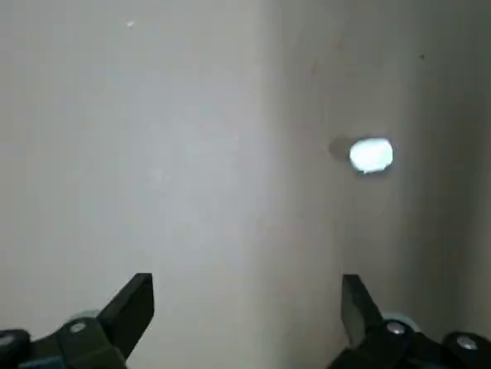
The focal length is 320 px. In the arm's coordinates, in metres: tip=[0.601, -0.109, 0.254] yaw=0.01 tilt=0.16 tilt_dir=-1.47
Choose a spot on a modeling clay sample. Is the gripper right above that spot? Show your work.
Modeling clay sample: at (371, 153)
Spot straight below the gripper: (260, 157)
Offset right in the picture ≈ 0.132 m
Offset up in the picture ≈ 0.008 m
Picture right, in the arm's axes = (cos(yaw), sin(yaw)) = (cos(0.01), sin(0.01)) = (1.000, 0.010)
Picture up, in the arm's axes = (-sin(yaw), cos(yaw)) = (-0.010, 1.000)
Move = offset right × picture right + offset up × picture up = 0.132 × (1.000, 0.010) + 0.008 × (-0.010, 1.000) = (0.132, 0.009) m
Goal = tip + move = (0.601, -0.109) + (0.132, 0.009) = (0.733, -0.100) m
Distance to move = √(0.132² + 0.009²) = 0.132 m
Lined up (within 0.02 m)? 0.132 ≥ 0.02, so no
